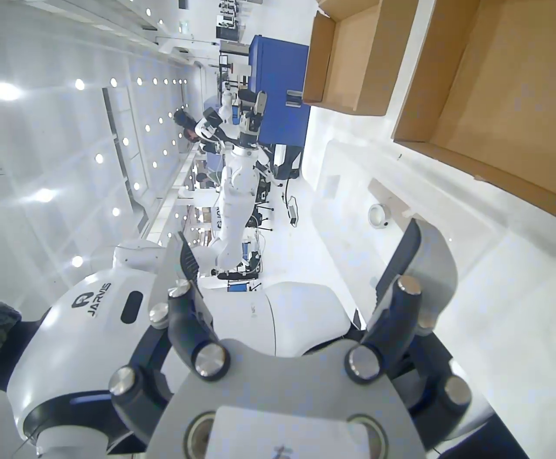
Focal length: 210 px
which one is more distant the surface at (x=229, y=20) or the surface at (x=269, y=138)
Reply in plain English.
Farther: the surface at (x=229, y=20)
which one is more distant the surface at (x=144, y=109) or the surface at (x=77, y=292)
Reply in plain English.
Farther: the surface at (x=144, y=109)
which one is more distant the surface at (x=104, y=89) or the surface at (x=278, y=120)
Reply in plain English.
Farther: the surface at (x=104, y=89)
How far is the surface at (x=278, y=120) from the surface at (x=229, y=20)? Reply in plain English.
That's roughly 4.98 m.
